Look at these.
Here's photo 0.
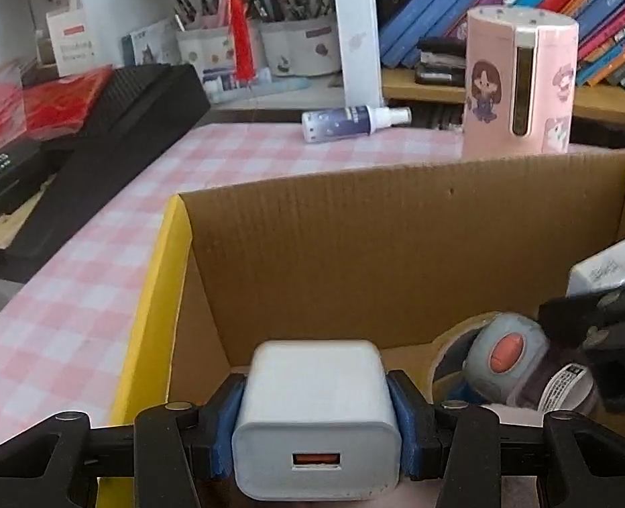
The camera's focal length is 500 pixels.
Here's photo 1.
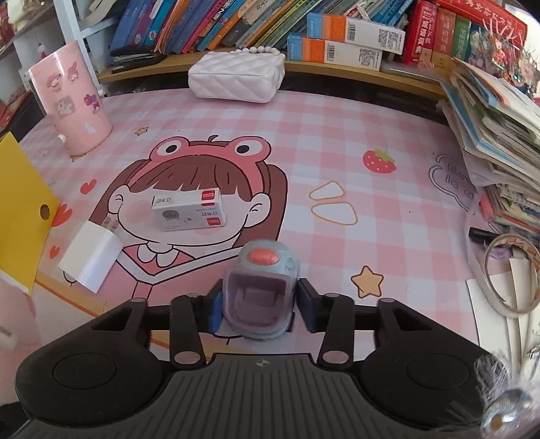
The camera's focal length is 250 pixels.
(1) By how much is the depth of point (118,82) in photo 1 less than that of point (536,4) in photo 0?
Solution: 6.6cm
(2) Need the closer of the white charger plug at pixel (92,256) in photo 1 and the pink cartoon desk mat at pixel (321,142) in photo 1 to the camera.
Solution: the white charger plug
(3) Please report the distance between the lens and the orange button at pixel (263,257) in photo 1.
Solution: 12.3cm
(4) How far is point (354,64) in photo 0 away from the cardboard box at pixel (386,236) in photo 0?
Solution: 34.0cm
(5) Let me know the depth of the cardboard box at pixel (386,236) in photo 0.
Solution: 23.6cm
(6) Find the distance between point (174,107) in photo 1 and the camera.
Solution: 33.1cm
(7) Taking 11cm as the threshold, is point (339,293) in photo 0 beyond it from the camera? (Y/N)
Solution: Y
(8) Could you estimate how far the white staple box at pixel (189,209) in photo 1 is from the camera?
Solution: 18.3cm
